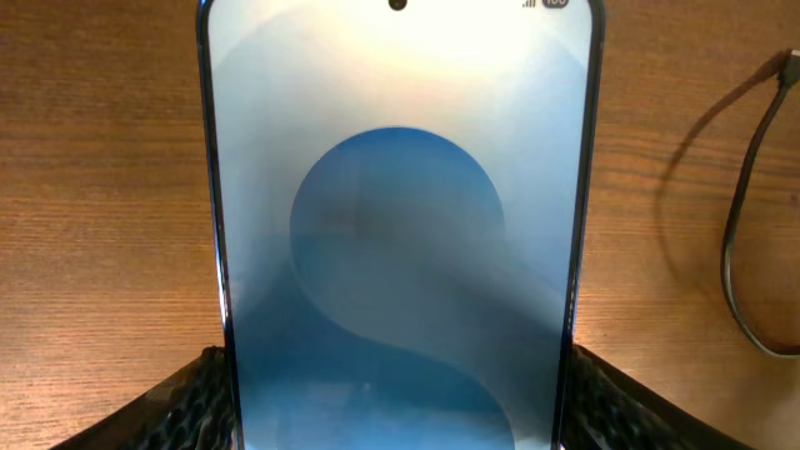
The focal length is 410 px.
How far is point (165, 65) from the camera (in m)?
0.190
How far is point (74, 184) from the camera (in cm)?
18.7
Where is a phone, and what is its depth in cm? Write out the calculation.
Pixel: (401, 110)
Edges: (215, 225), (583, 225)
Apparent size = 583 − 215 = 368 px
Actual size ≈ 7.3 cm
Distance = focal length × actual size / apparent size = 410 × 7.3 / 368 = 8.1 cm
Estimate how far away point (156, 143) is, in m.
0.192
